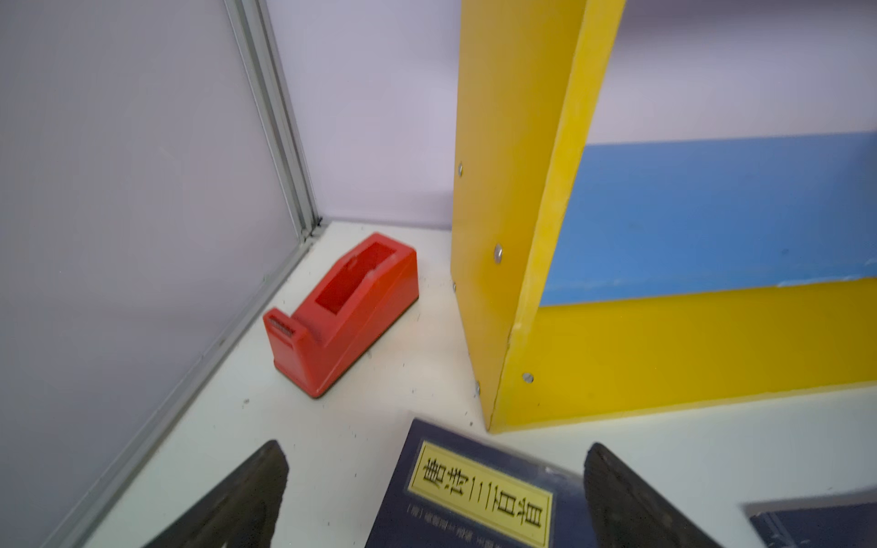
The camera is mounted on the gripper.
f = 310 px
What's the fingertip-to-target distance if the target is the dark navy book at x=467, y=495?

15.1 cm

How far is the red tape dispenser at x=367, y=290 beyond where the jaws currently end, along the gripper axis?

18.8 cm

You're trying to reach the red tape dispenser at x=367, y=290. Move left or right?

left

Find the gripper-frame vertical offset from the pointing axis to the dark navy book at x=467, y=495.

13.4 cm down

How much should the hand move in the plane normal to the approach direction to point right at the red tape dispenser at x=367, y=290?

6.2 cm left, 4.9 cm down

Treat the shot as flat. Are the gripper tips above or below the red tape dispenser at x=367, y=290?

below

